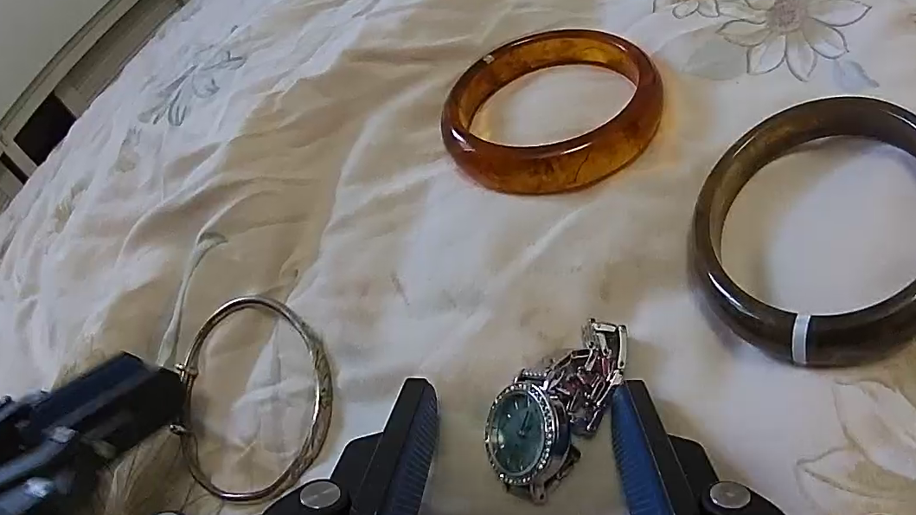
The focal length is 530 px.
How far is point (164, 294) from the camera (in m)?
0.176
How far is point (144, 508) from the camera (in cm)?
13.7
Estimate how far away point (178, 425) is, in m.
0.151
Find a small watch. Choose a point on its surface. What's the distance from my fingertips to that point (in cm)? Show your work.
Where the fingertips would meet: pixel (528, 403), depth ≈ 12.9 cm
Small watch: pixel (556, 402), depth ≈ 11.5 cm
Ahead = object depth - fingertip depth = 11.5 - 12.9 = -1.4 cm
Right of the fingertips ≈ 0.6 cm
Down from the fingertips ≈ -0.4 cm
Distance = sqrt(ahead^2 + right^2 + down^2) = sqrt((-1.4)^2 + 0.6^2 + (-0.4)^2) = 1.6 cm
